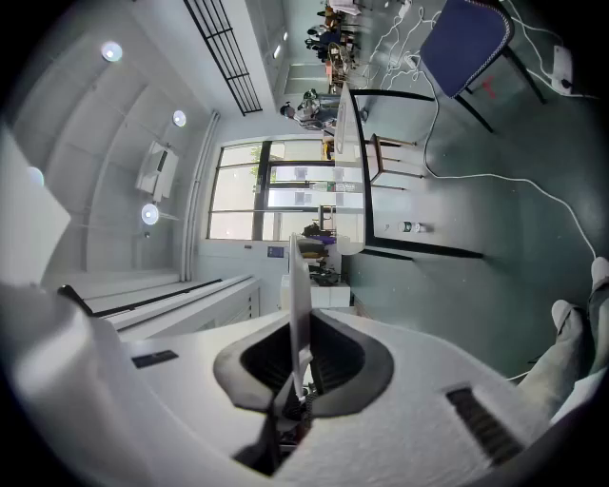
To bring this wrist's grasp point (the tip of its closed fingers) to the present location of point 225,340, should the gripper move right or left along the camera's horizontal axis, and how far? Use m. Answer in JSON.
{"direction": "left", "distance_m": 0.036}

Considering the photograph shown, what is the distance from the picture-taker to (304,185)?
418.6 cm

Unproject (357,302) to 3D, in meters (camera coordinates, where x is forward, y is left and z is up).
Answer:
(2.856, -1.086, -1.334)

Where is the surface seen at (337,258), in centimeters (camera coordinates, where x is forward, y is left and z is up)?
(364.9, -79.2, -45.0)

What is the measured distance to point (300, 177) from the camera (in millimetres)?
4193

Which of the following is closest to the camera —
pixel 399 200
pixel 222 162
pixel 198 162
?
pixel 399 200

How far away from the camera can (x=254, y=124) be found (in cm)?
393.0

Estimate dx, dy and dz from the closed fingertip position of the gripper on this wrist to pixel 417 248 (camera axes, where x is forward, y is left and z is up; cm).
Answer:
(44.1, -49.8, 1.8)

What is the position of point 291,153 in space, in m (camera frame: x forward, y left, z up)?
(4.216, 0.481, 2.811)

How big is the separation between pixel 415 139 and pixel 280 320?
5.297ft

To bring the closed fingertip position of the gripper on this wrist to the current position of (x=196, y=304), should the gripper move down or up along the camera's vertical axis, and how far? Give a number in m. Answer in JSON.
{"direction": "down", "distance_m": 0.901}

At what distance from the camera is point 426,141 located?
809mm

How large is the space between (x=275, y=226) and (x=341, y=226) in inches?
129.71

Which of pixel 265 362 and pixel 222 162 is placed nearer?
pixel 265 362

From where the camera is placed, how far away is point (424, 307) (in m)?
0.924

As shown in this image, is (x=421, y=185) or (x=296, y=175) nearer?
(x=421, y=185)

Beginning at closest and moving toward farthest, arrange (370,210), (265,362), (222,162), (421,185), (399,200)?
1. (265,362)
2. (370,210)
3. (421,185)
4. (399,200)
5. (222,162)

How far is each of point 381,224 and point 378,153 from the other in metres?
0.854

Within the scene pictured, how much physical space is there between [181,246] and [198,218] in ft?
3.361

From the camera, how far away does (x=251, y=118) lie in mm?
3961

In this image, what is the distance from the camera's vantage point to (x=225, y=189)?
4.166 metres

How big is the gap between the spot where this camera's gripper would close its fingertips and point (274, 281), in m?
3.963

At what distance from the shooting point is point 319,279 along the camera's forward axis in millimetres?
3443

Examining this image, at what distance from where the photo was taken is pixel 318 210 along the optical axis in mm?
3919

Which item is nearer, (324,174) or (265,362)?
(265,362)

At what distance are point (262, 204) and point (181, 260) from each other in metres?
2.933

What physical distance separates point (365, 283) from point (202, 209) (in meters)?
4.888
